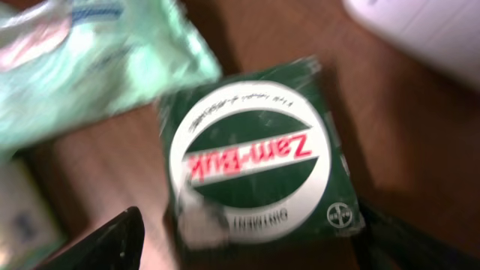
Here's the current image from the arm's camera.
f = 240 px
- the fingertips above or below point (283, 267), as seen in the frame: above
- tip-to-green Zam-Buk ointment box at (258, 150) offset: 0.7 cm right, 3.1 cm up, 0.3 cm forward
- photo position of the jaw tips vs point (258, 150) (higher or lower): lower
